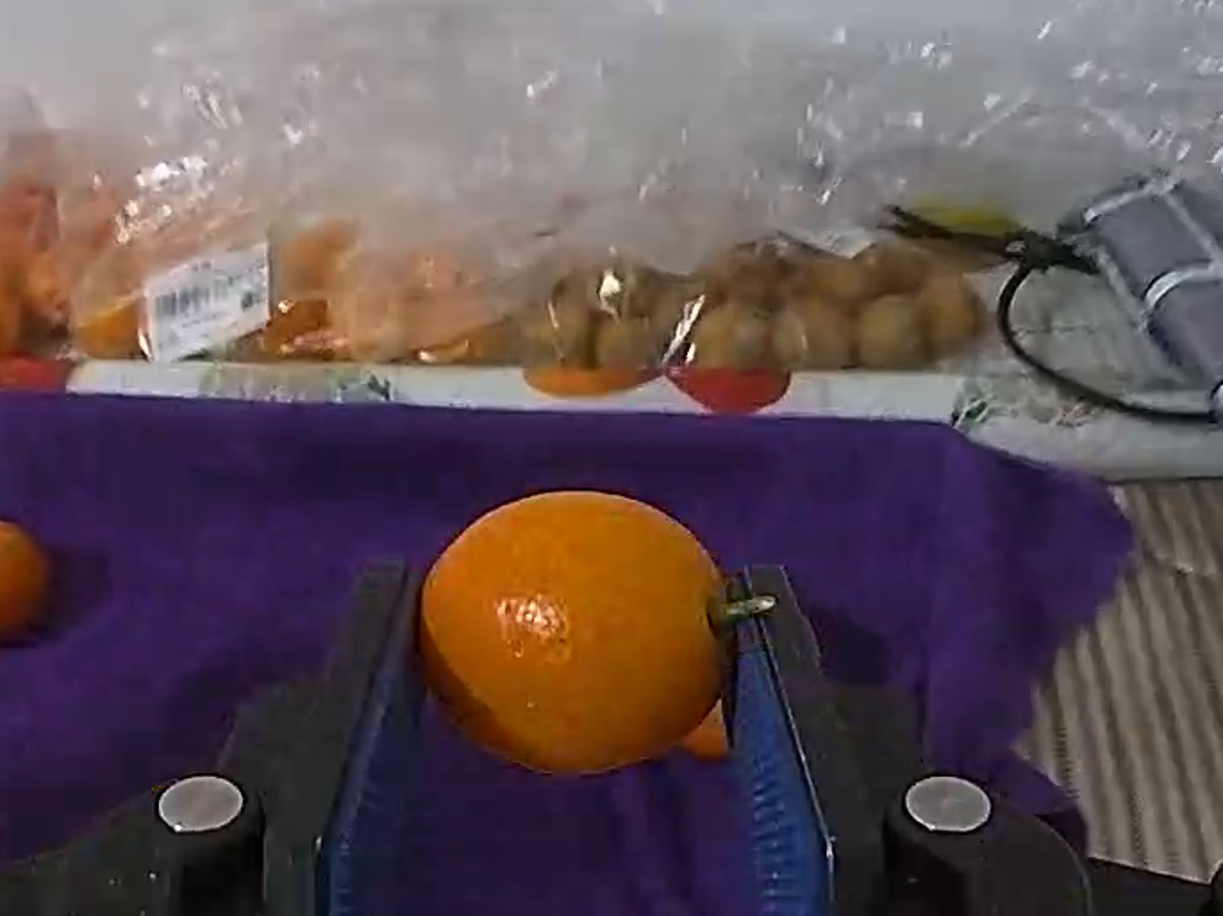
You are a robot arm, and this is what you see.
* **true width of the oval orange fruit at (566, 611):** 1.2 inches
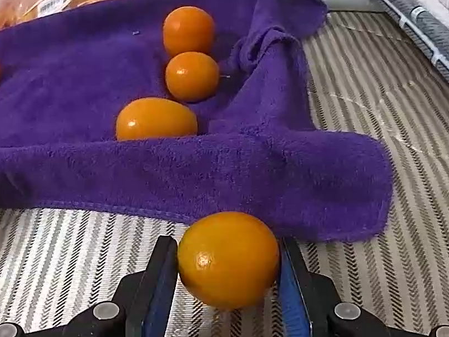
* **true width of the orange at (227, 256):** 1.3 inches
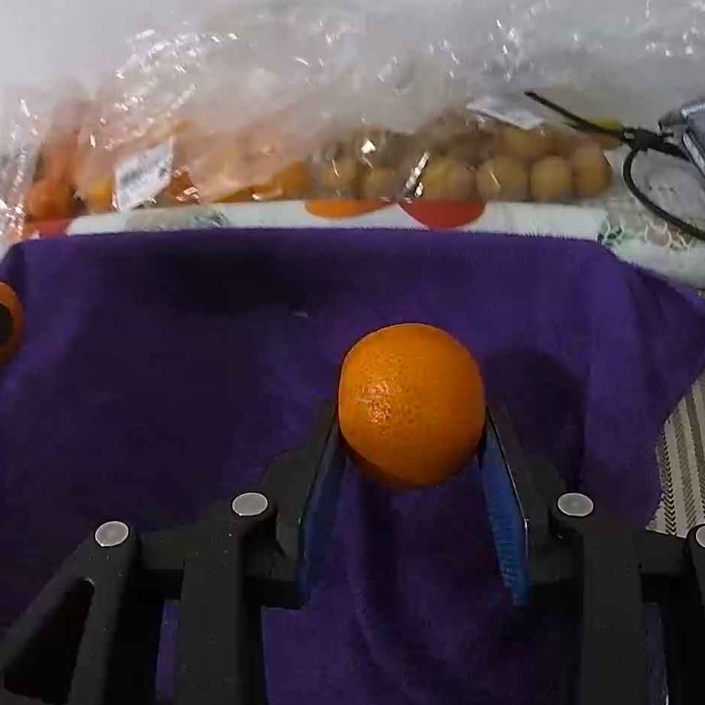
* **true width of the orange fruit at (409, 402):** 1.3 inches
